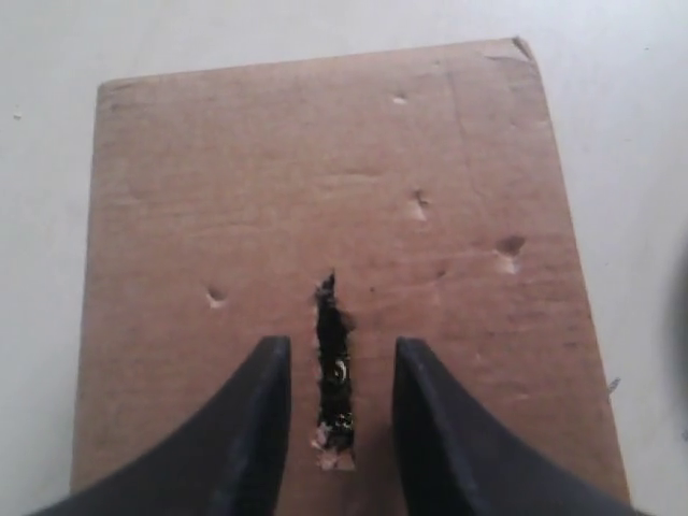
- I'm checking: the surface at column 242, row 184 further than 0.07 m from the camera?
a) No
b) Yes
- b
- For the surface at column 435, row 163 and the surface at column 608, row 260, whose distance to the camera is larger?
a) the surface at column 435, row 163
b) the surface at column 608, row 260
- b
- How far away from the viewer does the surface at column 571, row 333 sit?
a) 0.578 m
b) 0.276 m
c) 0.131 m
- c
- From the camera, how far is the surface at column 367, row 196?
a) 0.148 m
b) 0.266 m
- a
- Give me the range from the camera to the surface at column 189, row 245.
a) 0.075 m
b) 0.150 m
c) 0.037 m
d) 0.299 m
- b
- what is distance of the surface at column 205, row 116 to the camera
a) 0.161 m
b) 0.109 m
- a
